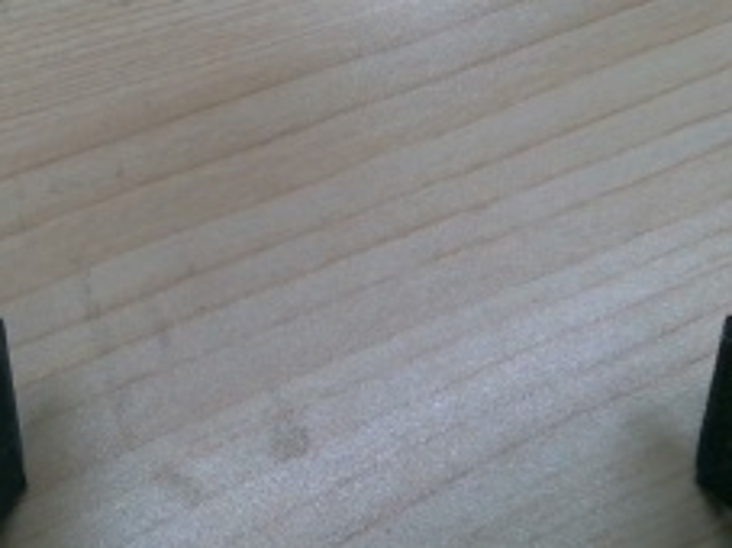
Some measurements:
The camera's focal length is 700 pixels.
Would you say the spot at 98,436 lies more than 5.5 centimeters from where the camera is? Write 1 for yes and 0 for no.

1

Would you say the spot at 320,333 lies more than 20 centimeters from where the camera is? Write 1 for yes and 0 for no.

0

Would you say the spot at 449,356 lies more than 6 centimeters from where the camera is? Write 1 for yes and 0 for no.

1

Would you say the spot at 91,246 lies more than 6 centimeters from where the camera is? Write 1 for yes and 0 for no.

1

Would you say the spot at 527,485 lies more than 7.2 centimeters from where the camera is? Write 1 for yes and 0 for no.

1

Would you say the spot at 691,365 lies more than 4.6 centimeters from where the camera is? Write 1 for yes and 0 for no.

1

